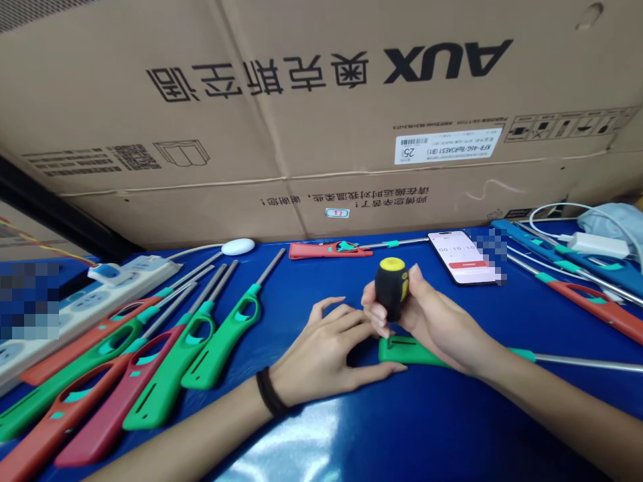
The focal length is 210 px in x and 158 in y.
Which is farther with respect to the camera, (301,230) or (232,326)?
(301,230)

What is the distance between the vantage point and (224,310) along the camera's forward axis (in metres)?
0.34

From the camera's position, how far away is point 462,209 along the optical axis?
379mm

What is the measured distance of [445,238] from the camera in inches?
14.84

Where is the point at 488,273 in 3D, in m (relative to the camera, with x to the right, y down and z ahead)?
(0.255, 0.067, 0.294)

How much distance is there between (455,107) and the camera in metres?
0.25

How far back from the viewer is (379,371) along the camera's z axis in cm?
20.5

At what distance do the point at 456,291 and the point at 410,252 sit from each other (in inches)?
4.48

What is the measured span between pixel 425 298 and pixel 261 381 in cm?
18.1

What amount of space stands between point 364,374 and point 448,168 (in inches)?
14.64

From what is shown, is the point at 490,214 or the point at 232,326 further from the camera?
the point at 490,214

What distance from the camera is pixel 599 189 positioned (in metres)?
0.35

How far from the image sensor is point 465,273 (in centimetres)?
30.3

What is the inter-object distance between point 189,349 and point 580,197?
0.73 metres

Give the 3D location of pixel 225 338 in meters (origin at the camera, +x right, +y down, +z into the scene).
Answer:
(-0.112, 0.155, 0.279)

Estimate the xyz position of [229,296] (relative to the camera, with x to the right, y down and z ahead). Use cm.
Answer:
(-14.3, 11.7, 36.7)

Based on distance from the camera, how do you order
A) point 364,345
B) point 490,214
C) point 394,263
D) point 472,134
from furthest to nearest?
point 490,214 > point 472,134 > point 364,345 > point 394,263

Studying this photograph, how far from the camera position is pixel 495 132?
261 millimetres

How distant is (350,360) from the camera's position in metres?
0.23

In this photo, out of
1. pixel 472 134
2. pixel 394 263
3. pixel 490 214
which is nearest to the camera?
pixel 394 263

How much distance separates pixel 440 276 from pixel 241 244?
0.37 metres

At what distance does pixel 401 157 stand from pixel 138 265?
49.8 centimetres

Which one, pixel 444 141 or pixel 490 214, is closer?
pixel 444 141
